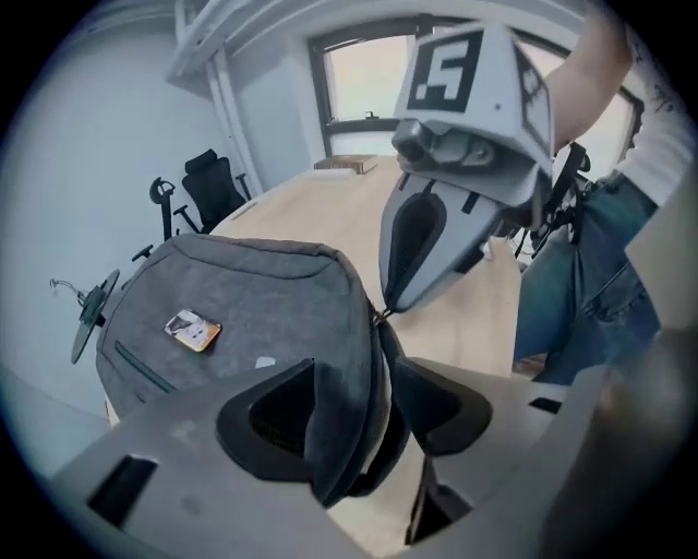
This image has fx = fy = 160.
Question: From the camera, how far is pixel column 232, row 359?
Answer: Roughly 12.7 centimeters.

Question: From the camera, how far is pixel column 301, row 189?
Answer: Roughly 50.9 centimeters.

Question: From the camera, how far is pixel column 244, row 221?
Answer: Roughly 41.9 centimeters.

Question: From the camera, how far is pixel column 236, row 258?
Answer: Roughly 18.0 centimeters.

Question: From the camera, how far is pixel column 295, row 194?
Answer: Roughly 48.6 centimeters.

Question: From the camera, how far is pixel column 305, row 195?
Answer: Roughly 46.2 centimeters.

